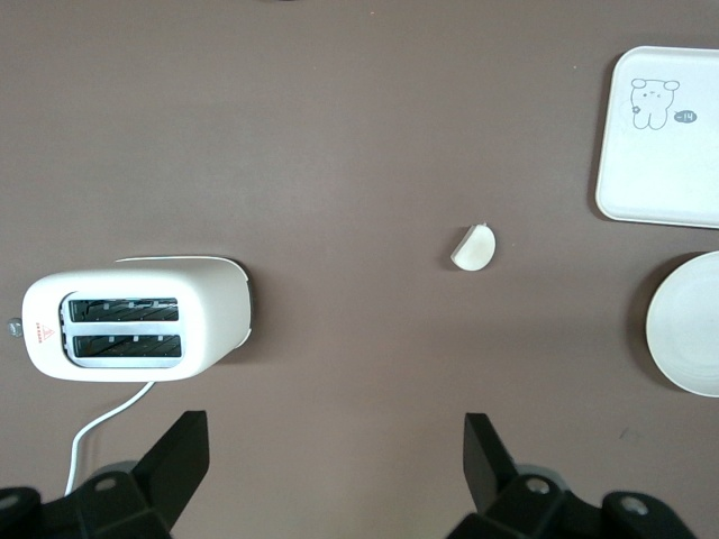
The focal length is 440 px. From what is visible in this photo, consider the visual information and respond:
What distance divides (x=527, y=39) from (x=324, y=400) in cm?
57.2

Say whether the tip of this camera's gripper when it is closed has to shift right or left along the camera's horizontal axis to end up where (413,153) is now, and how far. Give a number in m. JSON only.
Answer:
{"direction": "right", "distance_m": 0.080}

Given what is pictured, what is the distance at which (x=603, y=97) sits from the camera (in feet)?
1.870

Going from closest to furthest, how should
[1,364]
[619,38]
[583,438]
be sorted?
[619,38] < [583,438] < [1,364]

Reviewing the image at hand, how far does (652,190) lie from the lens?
1.889ft

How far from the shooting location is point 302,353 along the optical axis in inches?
25.16

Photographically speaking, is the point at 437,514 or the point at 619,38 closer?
the point at 619,38

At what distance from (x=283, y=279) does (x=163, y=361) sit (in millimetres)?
200

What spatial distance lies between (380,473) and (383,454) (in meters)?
0.031

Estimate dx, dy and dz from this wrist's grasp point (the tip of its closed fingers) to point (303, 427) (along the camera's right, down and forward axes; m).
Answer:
(-0.079, 0.168, 0.488)

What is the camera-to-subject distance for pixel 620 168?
575 millimetres

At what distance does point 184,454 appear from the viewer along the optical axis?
0.436ft

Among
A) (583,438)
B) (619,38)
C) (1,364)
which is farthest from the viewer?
(1,364)

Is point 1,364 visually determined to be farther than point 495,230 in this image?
Yes

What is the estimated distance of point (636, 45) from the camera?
0.561m

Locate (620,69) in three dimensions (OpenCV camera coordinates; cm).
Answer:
(33.5, -26.7, 56.0)

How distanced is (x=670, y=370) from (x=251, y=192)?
62.8 cm

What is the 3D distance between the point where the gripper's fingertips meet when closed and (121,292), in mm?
409

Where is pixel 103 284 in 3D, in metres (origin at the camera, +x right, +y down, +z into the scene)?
(-0.288, 0.011, 0.480)

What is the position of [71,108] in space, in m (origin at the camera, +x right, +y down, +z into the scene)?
(-0.418, -0.238, 0.618)

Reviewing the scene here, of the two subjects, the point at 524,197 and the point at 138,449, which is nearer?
the point at 524,197

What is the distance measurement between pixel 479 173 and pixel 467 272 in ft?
0.447

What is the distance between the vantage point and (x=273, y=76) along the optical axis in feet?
1.951

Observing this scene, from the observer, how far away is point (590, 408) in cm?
62.1

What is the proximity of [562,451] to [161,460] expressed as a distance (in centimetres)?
65.3

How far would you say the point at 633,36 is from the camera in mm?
559

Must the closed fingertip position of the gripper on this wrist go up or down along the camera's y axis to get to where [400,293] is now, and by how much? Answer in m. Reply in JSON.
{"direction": "up", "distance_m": 0.035}
